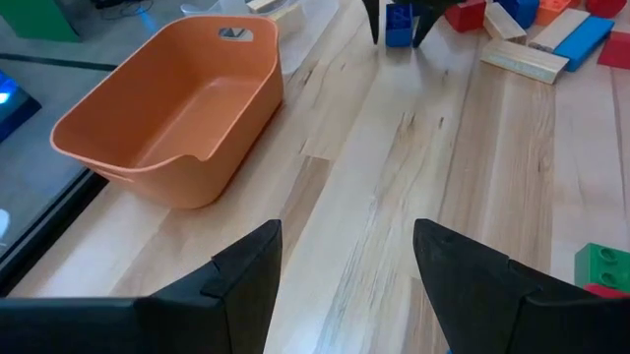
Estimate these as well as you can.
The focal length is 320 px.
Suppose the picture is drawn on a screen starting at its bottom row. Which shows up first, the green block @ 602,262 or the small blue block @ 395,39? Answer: the green block
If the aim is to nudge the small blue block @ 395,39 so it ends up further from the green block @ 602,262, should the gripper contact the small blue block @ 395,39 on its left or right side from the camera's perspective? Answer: right
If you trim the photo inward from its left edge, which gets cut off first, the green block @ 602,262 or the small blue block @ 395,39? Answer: the small blue block
